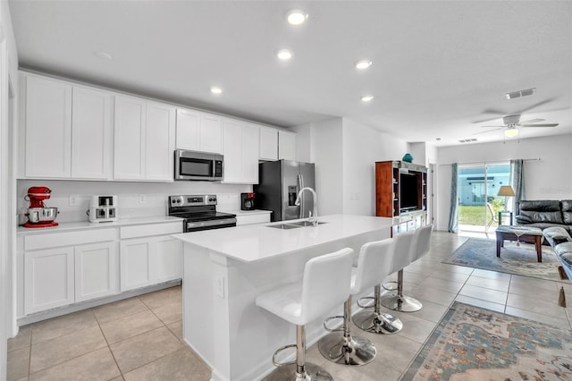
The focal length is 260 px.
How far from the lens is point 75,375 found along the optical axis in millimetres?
1881

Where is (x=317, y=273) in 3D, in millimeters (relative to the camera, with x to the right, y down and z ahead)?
(180, 469, 1497)

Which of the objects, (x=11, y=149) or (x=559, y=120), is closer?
(x=11, y=149)

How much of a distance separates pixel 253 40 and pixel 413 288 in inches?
137

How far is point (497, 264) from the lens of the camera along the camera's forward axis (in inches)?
180

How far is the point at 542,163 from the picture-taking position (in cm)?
665

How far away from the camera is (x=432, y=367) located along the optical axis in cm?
195

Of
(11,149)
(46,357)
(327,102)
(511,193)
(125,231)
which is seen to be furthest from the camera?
(511,193)

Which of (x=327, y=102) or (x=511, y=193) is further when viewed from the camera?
(x=511, y=193)

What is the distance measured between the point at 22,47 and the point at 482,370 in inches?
184

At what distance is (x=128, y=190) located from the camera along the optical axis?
11.9 feet

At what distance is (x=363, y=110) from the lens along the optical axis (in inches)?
174

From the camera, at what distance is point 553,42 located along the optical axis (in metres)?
2.34

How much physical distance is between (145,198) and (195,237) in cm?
214

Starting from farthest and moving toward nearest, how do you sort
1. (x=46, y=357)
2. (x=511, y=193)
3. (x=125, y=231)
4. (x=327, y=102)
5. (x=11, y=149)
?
1. (x=511, y=193)
2. (x=327, y=102)
3. (x=125, y=231)
4. (x=11, y=149)
5. (x=46, y=357)

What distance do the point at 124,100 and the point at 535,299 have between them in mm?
5539

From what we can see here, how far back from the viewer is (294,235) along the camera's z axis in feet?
7.14

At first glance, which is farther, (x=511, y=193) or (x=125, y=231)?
(x=511, y=193)

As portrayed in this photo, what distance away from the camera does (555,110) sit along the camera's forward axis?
4367 millimetres

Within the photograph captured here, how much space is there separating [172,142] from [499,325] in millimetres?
4320

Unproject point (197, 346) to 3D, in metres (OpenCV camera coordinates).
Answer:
(-0.69, 1.23, 2.08)

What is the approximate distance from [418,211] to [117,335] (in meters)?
6.57

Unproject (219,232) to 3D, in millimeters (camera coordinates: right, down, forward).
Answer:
(-577, 368, 2287)
